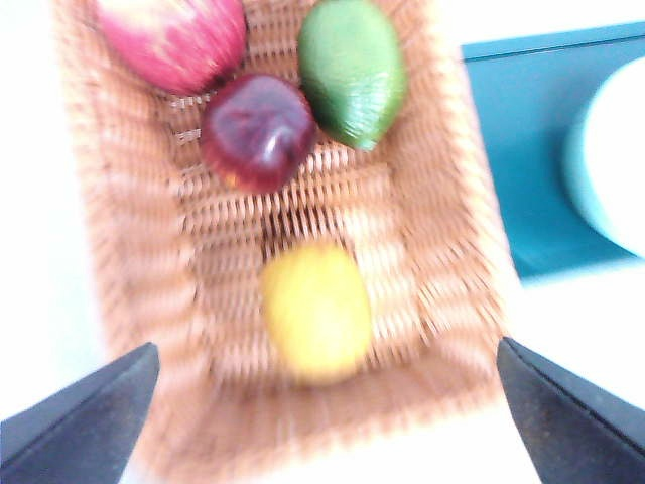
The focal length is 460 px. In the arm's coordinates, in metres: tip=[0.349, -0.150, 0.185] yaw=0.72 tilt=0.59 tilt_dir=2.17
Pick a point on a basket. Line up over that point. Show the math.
Basket: at (444, 262)
Going straight down, the gripper lands at: (315, 350)
Gap right in the image ≈ 0.071 m
Gap up in the image ≈ 0.046 m
Image right, in the arm's axes = (cos(yaw), sin(yaw)) = (cos(0.72), sin(0.72)) = (0.752, 0.659)
Image up, in the arm's axes = (-sin(yaw), cos(yaw)) = (-0.659, 0.752)
Move = gap right * image right + gap up * image up = 0.071 * (0.752, 0.659) + 0.046 * (-0.659, 0.752) = (0.023, 0.081) m
Goal = tip + move = (0.349, -0.150) + (0.023, 0.081) = (0.372, -0.069) m
Distance to move = sqrt(0.023^2 + 0.081^2) = 0.084 m
Lined up to begin with (within 0.02 m)? 0.084 >= 0.02, so no
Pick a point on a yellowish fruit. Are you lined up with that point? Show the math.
Yellowish fruit: at (353, 71)
Going straight down, the gripper lands at: (315, 350)
Gap right in the image ≈ 0.017 m
Gap up in the image ≈ 0.135 m
Image right, in the arm's axes = (cos(yaw), sin(yaw)) = (cos(0.72), sin(0.72)) = (0.752, 0.659)
Image up, in the arm's axes = (-sin(yaw), cos(yaw)) = (-0.659, 0.752)
Move = gap right * image right + gap up * image up = 0.017 * (0.752, 0.659) + 0.135 * (-0.659, 0.752) = (-0.076, 0.113) m
Goal = tip + move = (0.349, -0.150) + (-0.076, 0.113) = (0.273, -0.037) m
Distance to move = sqrt((-0.076)^2 + 0.113^2) = 0.136 m
Lined up (within 0.02 m)? 0.136 >= 0.02, so no
